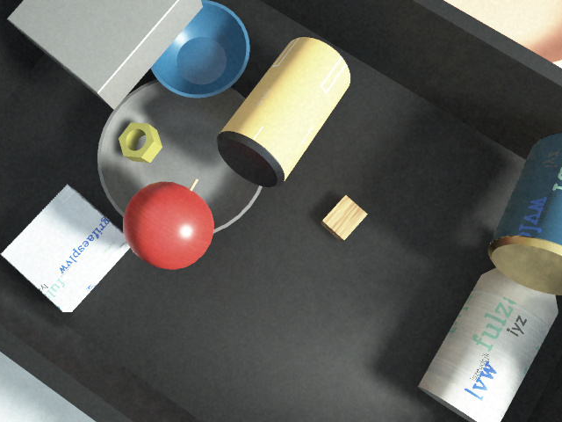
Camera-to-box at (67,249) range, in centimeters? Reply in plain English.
The estimated depth of the box at (67,249) from the camera is 43.9 cm.
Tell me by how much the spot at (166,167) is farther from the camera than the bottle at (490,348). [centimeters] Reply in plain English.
The spot at (166,167) sits deeper in the scene than the bottle at (490,348), by 7.2 cm.
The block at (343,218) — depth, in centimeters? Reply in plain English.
Along the camera's viewing axis, the block at (343,218) is 47.2 cm out.
